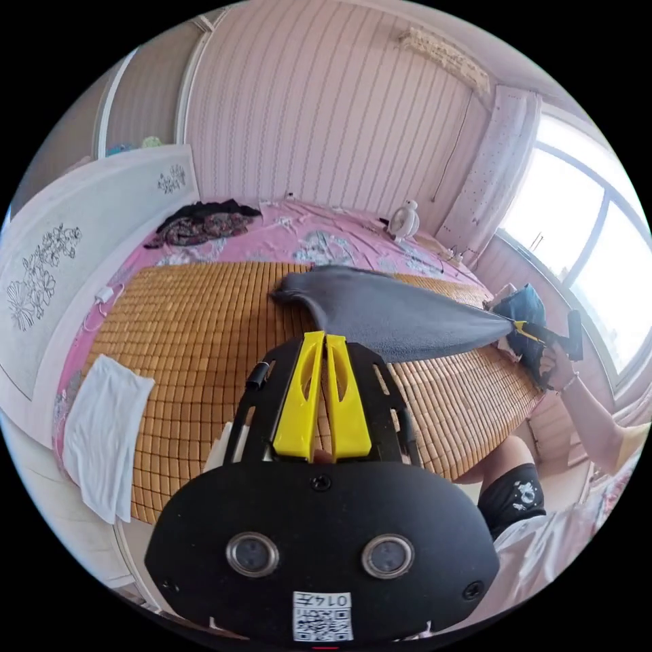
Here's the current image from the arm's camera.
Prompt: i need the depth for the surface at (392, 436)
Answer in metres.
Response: 0.063

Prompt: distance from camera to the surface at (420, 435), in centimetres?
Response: 37.5

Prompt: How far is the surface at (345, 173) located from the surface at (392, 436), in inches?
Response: 75.4

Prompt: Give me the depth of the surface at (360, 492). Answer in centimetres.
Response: 4.3

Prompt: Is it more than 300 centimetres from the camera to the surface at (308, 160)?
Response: no

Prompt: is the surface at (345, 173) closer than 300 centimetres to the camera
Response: yes

